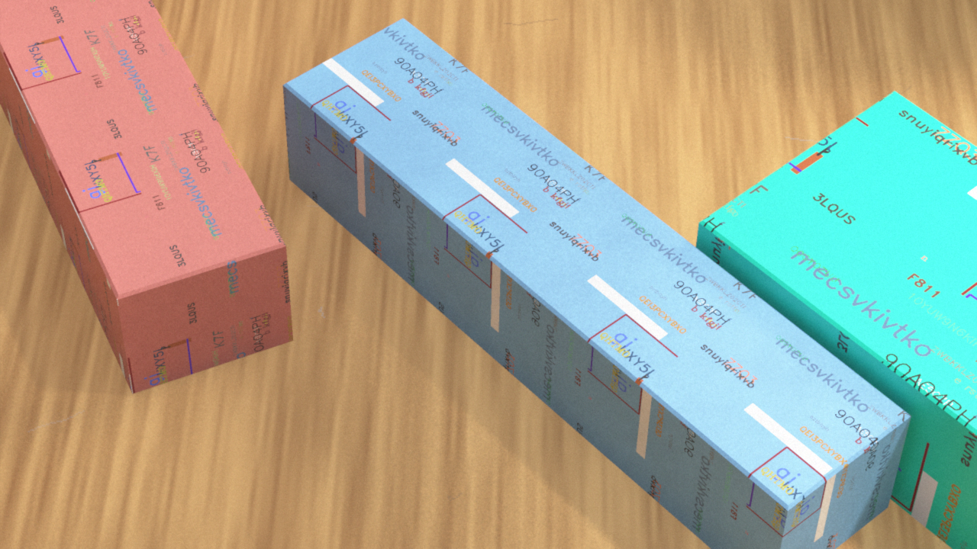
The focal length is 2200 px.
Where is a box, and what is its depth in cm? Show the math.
Pixel: (592, 300)
Edges: (295, 78), (865, 524)
Apparent span = sqrt((865 - 295)^2 + (524 - 78)^2) = 724 px
True span ≈ 20.3 cm
Distance = focal length * true span / apparent span = 2200 * 20.3 / 724 = 61.7 cm
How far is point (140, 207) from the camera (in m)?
0.59
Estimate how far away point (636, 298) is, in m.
0.57
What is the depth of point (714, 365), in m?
0.56
